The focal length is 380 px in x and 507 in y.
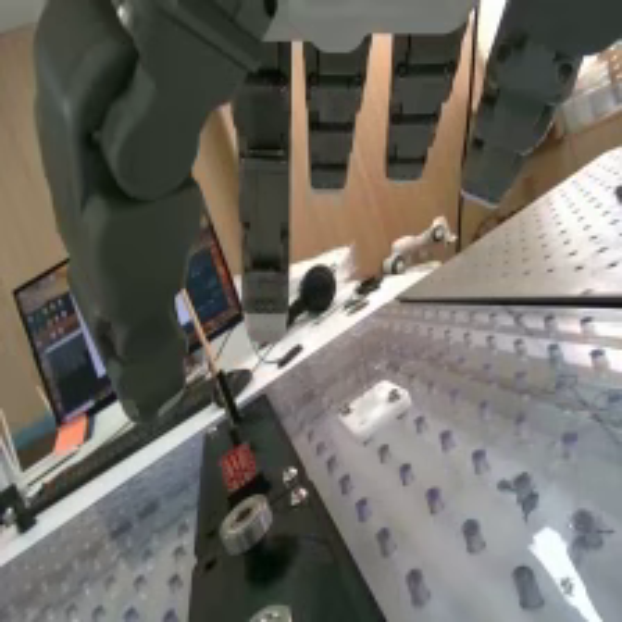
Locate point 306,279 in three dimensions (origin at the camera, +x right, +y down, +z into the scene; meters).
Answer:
(-0.023, -0.065, 1.070)

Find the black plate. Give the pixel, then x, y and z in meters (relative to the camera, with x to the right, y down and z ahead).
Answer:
(309, 584), at (-0.002, 0.077, 0.140)

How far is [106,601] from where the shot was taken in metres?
0.223

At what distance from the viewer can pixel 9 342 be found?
234.4cm

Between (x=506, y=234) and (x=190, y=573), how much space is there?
1.428 ft

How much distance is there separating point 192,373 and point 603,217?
3.656 ft

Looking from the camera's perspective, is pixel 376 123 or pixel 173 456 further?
pixel 376 123

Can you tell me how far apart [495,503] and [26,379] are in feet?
9.563

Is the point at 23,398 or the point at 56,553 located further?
the point at 23,398

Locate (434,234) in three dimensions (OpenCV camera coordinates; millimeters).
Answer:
(866, -410, 2754)

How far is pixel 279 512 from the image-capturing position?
0.192 m

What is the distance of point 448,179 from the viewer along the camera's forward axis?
304.1cm

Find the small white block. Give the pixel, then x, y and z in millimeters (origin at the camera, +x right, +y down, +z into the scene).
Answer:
[373, 409], at (36, 46, 235)

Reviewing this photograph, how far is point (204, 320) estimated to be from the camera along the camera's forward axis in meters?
1.033

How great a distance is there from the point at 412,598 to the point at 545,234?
0.348 meters

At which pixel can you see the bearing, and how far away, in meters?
[251, 520], 0.164 meters

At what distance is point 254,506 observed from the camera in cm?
17.3

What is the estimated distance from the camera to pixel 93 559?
0.285 metres

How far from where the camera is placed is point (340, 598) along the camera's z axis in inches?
5.05
